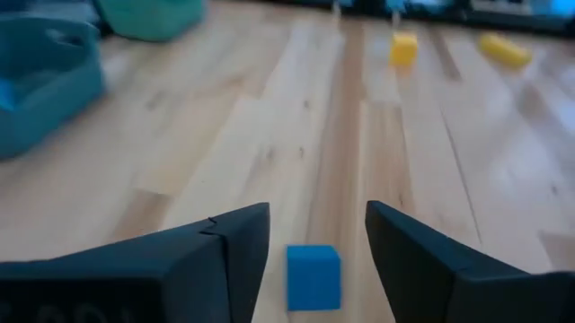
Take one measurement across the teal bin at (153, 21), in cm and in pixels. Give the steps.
True size: about 13.1 cm
Edges: (106, 20), (199, 20)
Size in the image = 199 - 106 = 93 px
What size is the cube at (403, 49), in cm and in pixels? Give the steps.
True size: about 4.4 cm
Edges: (402, 64), (405, 32)
Size in the image = sqrt((405 - 402)^2 + (64 - 32)^2) = 32 px
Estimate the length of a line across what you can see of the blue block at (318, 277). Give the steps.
True size: about 3.0 cm
Edges: (287, 277), (340, 277)
Size in the image = 340 - 287 = 53 px
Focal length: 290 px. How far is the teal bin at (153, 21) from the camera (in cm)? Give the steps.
Depth = focal length * true size / size in the image = 290 * 13.1 / 93 = 40.8 cm
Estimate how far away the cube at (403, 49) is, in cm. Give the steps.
Depth = focal length * true size / size in the image = 290 * 4.4 / 32 = 39.9 cm
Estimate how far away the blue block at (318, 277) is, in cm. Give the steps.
Depth = focal length * true size / size in the image = 290 * 3.0 / 53 = 16.4 cm
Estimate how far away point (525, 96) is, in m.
0.359
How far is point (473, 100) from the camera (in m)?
0.345
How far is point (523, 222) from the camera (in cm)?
21.7
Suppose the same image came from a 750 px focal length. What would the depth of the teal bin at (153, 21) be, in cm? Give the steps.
Depth = focal length * true size / size in the image = 750 * 13.1 / 93 = 105.6 cm
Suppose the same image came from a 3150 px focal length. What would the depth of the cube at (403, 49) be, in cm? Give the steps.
Depth = focal length * true size / size in the image = 3150 * 4.4 / 32 = 433.1 cm
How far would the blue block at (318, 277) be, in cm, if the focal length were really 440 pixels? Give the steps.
Depth = focal length * true size / size in the image = 440 * 3.0 / 53 = 24.9 cm
